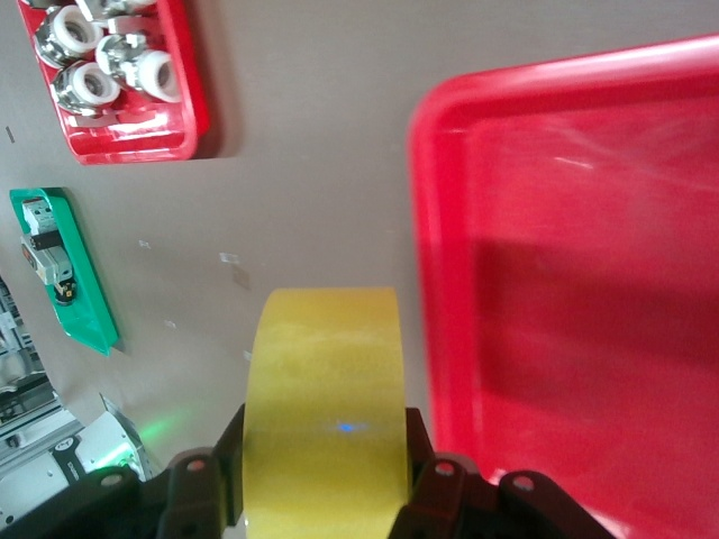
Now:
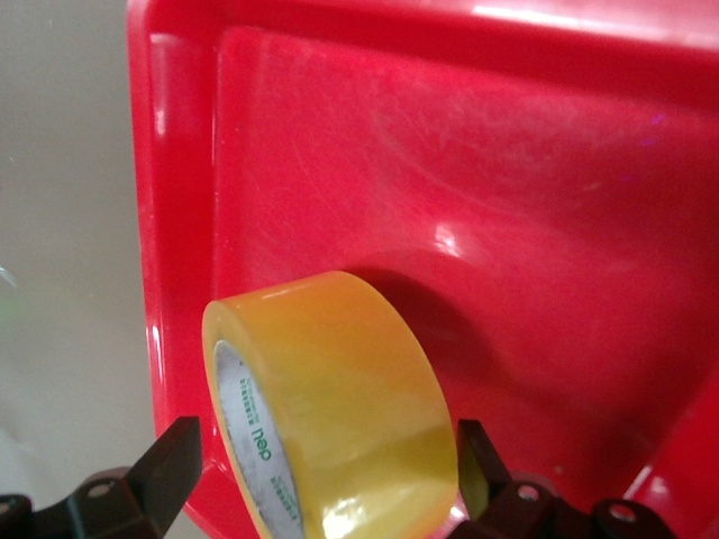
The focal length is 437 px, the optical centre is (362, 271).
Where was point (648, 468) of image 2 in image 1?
out of view
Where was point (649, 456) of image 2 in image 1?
out of view
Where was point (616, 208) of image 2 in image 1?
out of view
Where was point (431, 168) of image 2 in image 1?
[692, 179]
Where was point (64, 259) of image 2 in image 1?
hidden
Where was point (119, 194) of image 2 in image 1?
[370, 268]
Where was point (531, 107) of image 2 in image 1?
out of view
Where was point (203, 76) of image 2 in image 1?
[460, 162]
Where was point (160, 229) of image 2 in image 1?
[441, 282]
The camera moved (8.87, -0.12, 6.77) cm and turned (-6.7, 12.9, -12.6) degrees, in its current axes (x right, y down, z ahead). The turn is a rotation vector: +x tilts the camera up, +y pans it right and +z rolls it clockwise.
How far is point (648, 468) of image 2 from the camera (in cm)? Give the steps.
Match in image 1: out of view, so can't triangulate
Estimated depth: about 14.8 cm
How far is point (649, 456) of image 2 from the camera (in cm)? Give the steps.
Match in image 1: out of view, so can't triangulate
Estimated depth: about 14.7 cm
